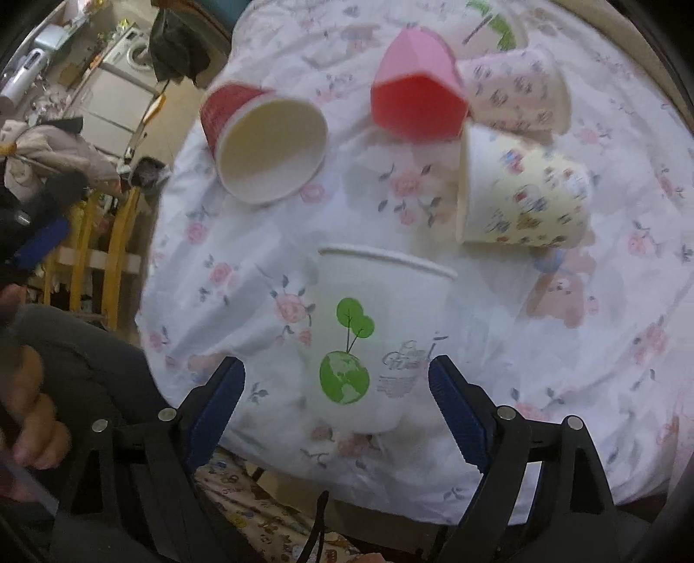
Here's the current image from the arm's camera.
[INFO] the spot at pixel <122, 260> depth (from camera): 104.2 cm
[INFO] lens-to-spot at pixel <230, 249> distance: 20.7 cm
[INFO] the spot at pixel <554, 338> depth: 11.5 cm
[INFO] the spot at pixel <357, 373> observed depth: 10.5 cm
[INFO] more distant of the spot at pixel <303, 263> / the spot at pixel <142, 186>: the spot at pixel <142, 186>
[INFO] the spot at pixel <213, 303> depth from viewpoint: 19.8 cm
